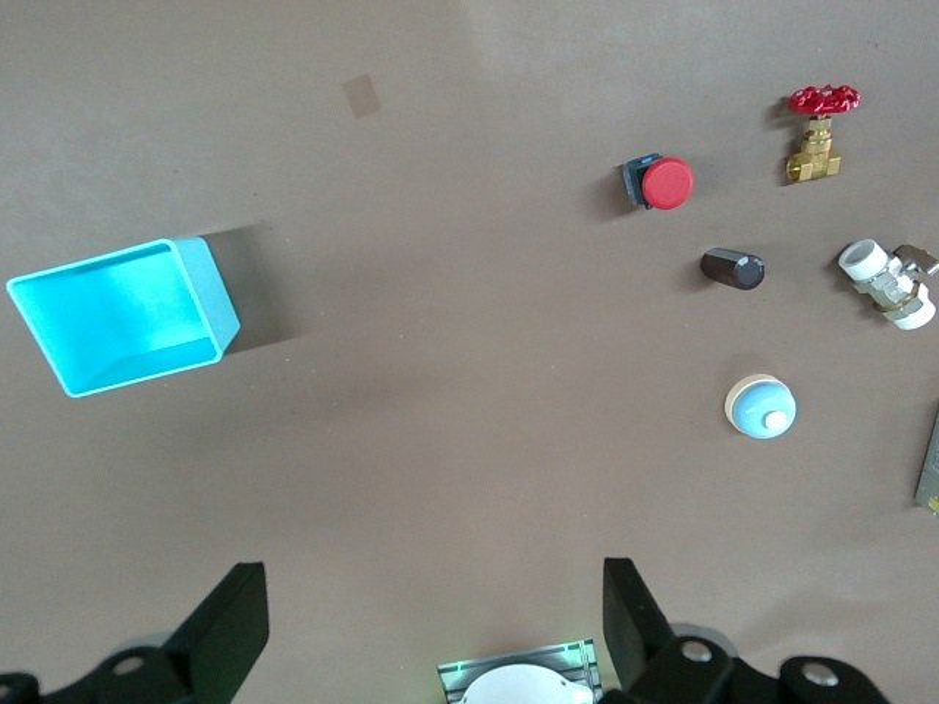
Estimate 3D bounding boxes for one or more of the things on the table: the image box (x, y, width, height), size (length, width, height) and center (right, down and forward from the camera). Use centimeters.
black cylinder: [700, 248, 64, 42], [2.9, 2.8, 6.3], [23.0, -7.7, 50.0] cm
brass valve with red handle: [786, 85, 75, 98], [7.2, 5.0, 4.0], [29.2, -18.4, 47.5] cm
blue plastic bin: [7, 238, 234, 159], [15.1, 11.0, 6.7], [-29.1, -3.5, 50.5] cm
blue and white round object: [725, 374, 72, 65], [6.0, 4.7, 4.2], [28.8, 5.3, 56.0] cm

